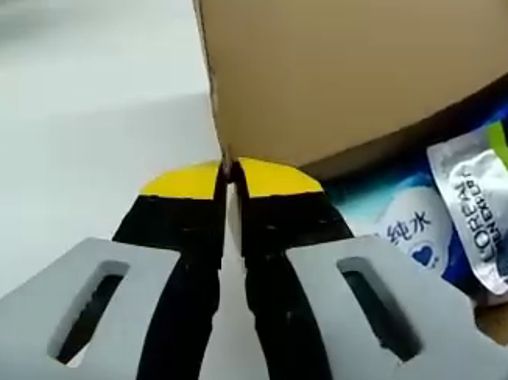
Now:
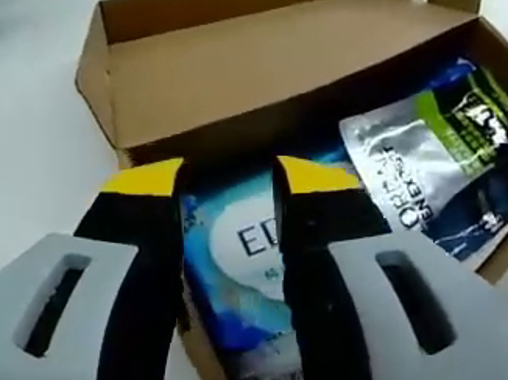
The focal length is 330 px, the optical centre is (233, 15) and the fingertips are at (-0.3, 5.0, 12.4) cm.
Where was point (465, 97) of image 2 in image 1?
out of view
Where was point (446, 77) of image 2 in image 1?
out of view
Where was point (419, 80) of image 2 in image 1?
[489, 110]
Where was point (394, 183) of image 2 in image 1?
[471, 207]
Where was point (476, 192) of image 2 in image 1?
out of view
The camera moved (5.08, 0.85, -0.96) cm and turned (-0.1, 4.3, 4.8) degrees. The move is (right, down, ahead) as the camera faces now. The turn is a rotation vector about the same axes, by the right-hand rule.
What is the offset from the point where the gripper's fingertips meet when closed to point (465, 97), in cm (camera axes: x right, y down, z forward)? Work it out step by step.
In image 1: out of view, so can't triangulate
Depth ≈ 20.1 cm
Right of the camera ≈ 17.8 cm
Down from the camera ≈ 6.3 cm
From the fingertips = (right, down, depth) − fingertips = (17.8, 6.3, 20.1) − (-0.3, 5.0, 12.4) = (18.1, 1.3, 7.7) cm
Is that point where the fingertips would close? no
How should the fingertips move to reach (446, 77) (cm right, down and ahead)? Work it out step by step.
In image 1: out of view, so can't triangulate
Depth ≈ 21.8 cm
Right of the camera ≈ 16.9 cm
Down from the camera ≈ 4.9 cm
From the fingertips = (right, down, depth) − fingertips = (16.9, 4.9, 21.8) − (-0.3, 5.0, 12.4) = (17.2, -0.1, 9.4) cm
Is that point where the fingertips would close? no
